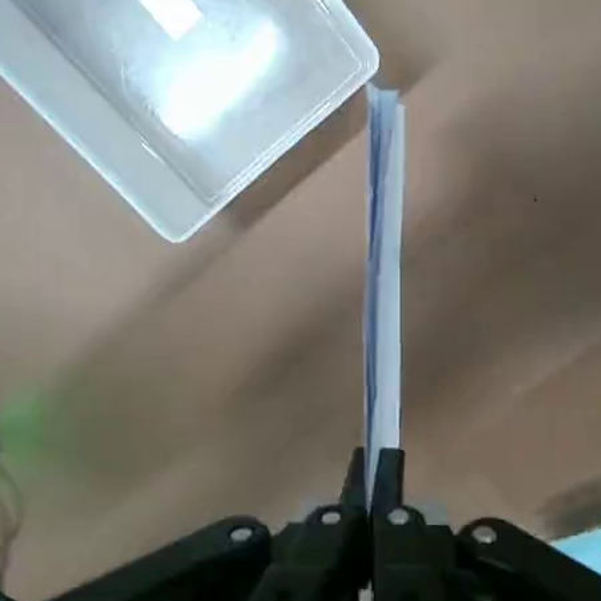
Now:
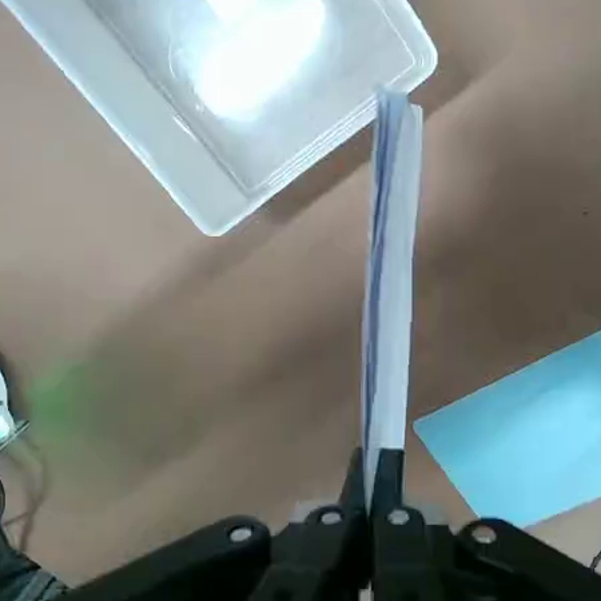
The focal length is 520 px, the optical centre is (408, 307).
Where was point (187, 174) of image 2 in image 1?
[148, 186]
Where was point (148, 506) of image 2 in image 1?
[129, 528]
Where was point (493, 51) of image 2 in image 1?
[434, 54]
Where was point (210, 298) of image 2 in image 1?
[178, 310]
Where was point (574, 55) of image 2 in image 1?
[510, 53]
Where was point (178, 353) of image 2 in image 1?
[149, 367]
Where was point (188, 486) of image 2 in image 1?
[169, 503]
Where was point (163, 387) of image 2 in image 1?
[137, 404]
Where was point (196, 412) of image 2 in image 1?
[172, 425]
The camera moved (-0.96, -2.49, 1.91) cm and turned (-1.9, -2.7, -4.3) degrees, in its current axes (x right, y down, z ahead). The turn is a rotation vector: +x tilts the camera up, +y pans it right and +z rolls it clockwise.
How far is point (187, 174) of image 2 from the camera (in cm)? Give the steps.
In image 1: (148, 186)
Lens distortion: small
Corrected for the turn = (148, 186) rotated by (1.9, 2.7, 4.3) degrees = (186, 152)
Parallax in y = 152 - 174 = -22 px
Pixels from centre = 152 - 307 = -155 px
Depth = (focal length * move down - pixels from centre * move ahead) / parallax = (520 * (-2.49) - (-155) * 1.91) / (-22) = (-1294.8 - (-296.05)) / (-22) = -998.75 / (-22) = 45.4 cm
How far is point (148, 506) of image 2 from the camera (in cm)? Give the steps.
In image 1: (129, 528)
Lens distortion: small
Corrected for the turn = (129, 528) rotated by (1.9, 2.7, 4.3) degrees = (149, 483)
Parallax in y = 483 - 506 = -23 px
Pixels from centre = 483 - 307 = 176 px
Depth = (focal length * move down - pixels from centre * move ahead) / parallax = (520 * (-2.49) - 176 * 1.91) / (-23) = (-1294.8 - 336.16) / (-23) = -1630.96 / (-23) = 70.9 cm
